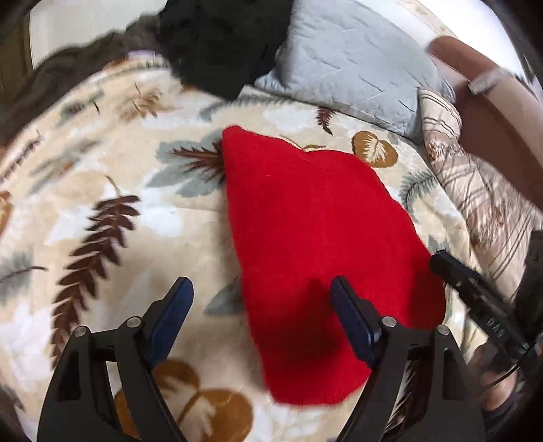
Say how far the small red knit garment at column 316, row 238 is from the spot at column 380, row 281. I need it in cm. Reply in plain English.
Somewhere around 6.5 centimeters.
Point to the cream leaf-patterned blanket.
column 102, row 204
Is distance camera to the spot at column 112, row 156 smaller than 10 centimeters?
nope
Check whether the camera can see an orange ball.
nope
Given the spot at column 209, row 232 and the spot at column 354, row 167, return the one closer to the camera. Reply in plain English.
It looks like the spot at column 209, row 232 is nearer.
